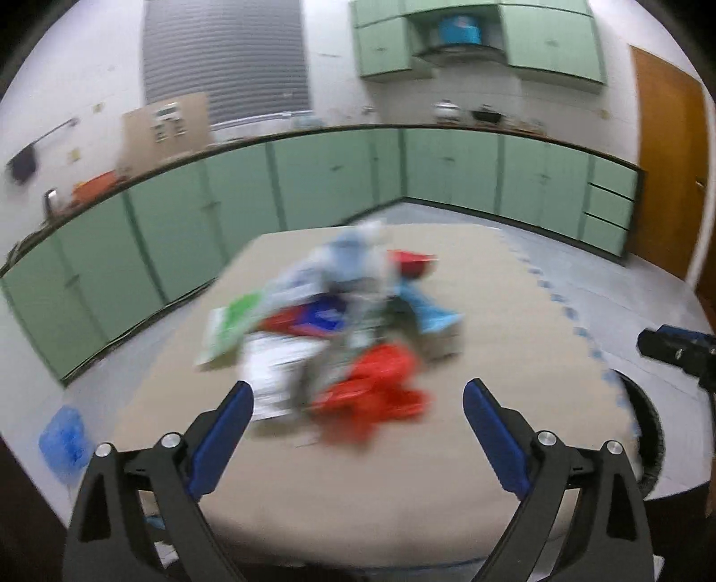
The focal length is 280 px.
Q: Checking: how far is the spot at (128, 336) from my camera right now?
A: 1099 mm
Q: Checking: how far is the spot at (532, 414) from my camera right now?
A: 201 mm
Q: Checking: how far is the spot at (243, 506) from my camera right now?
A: 159 mm
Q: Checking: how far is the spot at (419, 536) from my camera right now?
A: 138 mm
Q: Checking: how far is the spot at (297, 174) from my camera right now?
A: 1576 mm
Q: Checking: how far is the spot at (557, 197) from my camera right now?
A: 1497 mm
